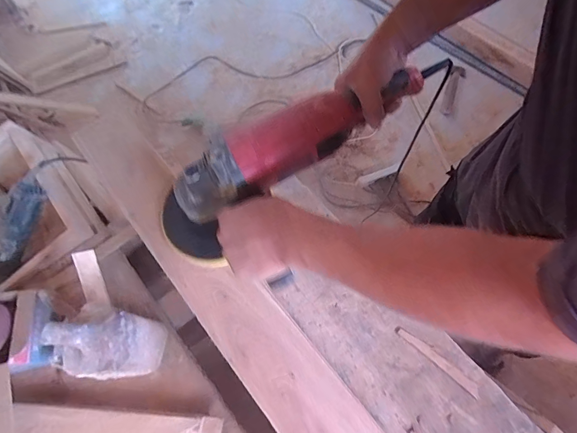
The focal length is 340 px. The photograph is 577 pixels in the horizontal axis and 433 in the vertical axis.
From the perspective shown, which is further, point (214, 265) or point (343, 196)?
point (343, 196)

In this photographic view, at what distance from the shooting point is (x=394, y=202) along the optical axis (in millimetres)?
1425

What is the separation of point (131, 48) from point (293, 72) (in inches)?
35.86

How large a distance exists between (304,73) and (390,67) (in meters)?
1.49

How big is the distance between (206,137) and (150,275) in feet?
3.06

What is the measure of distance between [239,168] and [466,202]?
0.40 m

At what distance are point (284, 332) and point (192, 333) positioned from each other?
1.861ft

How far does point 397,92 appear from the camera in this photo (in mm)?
477

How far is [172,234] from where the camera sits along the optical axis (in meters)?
0.74

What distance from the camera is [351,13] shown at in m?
1.92

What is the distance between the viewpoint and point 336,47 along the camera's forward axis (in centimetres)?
185.2

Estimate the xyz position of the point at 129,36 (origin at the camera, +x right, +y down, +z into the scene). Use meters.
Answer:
(-0.878, -1.002, 1.989)

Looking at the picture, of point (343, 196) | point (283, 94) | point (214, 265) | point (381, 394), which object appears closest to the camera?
point (214, 265)

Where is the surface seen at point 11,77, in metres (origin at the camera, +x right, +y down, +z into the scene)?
(-1.479, -0.751, 1.979)

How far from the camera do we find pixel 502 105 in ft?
5.31

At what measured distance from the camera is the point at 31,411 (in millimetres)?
552

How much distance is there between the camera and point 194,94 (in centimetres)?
181.9

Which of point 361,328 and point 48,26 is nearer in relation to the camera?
point 361,328

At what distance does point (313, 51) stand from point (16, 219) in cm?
161.2

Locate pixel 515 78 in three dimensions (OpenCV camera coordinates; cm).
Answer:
(112.5, -68.4, 159.4)

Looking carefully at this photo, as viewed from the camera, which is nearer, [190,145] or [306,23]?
[190,145]

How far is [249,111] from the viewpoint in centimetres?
175.8

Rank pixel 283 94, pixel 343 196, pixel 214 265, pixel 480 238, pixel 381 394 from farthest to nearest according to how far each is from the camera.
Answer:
pixel 283 94
pixel 343 196
pixel 381 394
pixel 214 265
pixel 480 238
